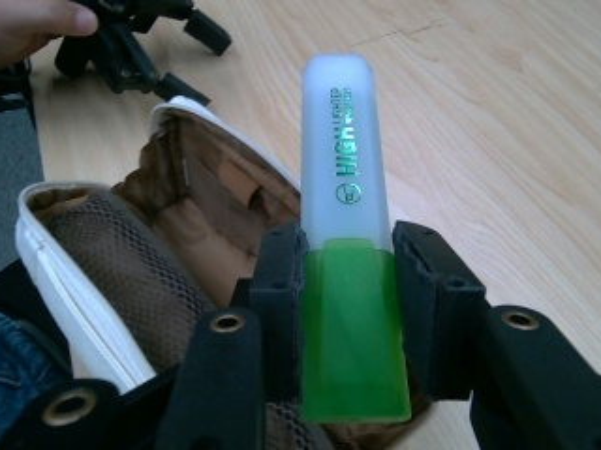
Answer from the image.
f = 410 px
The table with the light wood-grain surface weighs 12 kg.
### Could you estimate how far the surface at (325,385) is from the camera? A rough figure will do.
roughly 0.08 metres

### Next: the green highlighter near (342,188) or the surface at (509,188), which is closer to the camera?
the green highlighter near (342,188)

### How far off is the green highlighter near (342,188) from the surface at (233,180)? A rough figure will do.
roughly 0.12 metres

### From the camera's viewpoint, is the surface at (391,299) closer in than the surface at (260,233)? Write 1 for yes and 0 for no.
1

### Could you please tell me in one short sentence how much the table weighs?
The table weighs 12 kg.

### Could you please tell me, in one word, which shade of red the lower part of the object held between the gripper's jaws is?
Green

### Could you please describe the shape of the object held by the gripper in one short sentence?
It is a long, flattened bar with rounded corners at the top.

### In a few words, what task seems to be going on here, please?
Moving a highlighter into or out of a pouch

